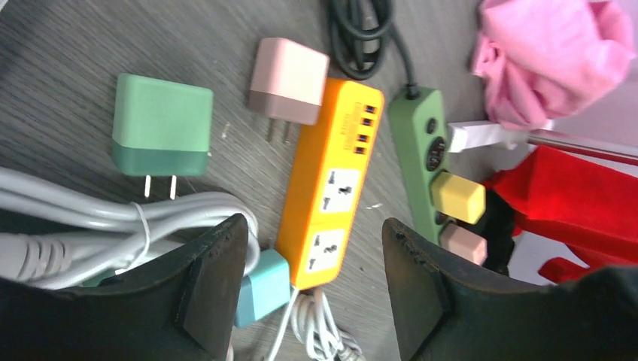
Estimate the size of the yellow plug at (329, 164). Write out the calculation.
True size ~ 15.4 cm
Edges: (297, 287), (352, 81)
Size in the image = sqrt((352 - 297)**2 + (287 - 81)**2) = 213 px
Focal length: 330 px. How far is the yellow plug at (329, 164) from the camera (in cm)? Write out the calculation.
Depth = focal length * true size / size in the image = 330 * 15.4 / 213 = 23.9 cm
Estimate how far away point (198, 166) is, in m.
0.167
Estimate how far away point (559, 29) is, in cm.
33.4
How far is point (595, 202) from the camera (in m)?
0.282
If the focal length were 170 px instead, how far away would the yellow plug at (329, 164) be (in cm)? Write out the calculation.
Depth = focal length * true size / size in the image = 170 * 15.4 / 213 = 12.3 cm
